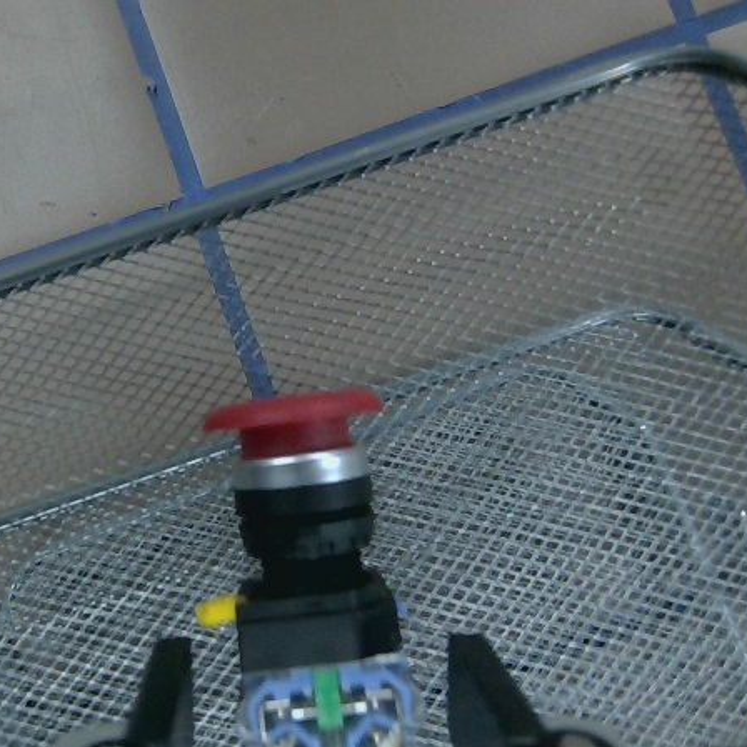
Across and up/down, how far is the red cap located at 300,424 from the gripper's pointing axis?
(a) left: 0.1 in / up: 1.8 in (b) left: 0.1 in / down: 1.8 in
(a) left: 0.1 in / up: 1.8 in
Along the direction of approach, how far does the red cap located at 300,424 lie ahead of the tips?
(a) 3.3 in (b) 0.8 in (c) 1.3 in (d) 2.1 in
(d) 2.1 in
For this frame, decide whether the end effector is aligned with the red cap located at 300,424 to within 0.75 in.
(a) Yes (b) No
(b) No
